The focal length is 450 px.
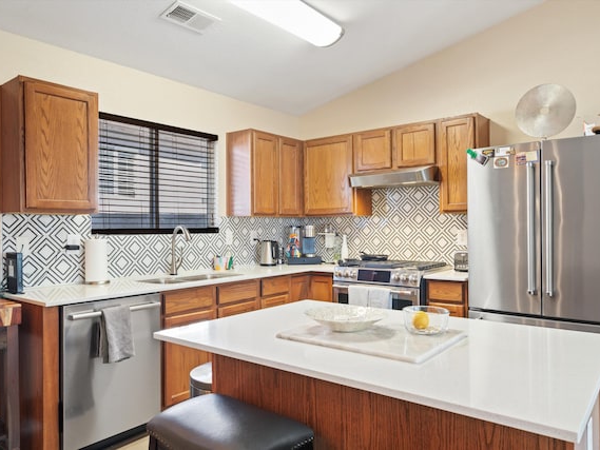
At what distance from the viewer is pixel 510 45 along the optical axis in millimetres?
3827

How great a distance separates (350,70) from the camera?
4262mm

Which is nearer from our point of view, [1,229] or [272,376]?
[272,376]

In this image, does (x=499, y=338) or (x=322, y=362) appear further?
(x=499, y=338)

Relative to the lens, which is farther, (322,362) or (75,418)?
(75,418)

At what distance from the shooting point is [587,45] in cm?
348

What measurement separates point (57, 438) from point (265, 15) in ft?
9.46

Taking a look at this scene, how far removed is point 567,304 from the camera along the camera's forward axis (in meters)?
2.91

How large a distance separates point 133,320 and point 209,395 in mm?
1330

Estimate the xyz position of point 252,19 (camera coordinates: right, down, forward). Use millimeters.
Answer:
(-347, -1500, 3243)

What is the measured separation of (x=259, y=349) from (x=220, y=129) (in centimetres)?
315

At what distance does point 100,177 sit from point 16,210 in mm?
843

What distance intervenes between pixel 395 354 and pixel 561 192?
217 centimetres

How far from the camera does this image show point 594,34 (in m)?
3.45

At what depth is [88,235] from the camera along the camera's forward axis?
3.21 m

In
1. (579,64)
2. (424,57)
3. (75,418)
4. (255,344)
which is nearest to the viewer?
(255,344)

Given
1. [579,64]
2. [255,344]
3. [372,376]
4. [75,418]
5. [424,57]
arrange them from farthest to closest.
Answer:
[424,57] → [579,64] → [75,418] → [255,344] → [372,376]

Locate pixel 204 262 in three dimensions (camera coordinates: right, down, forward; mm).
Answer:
(-889, 352, 4106)

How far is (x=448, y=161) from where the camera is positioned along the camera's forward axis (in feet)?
12.6

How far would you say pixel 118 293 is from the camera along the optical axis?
8.91 ft

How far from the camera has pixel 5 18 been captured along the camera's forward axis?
269 centimetres

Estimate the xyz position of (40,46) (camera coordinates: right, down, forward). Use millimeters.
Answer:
(-1744, -1197, 2955)

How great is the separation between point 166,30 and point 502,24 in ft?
9.19
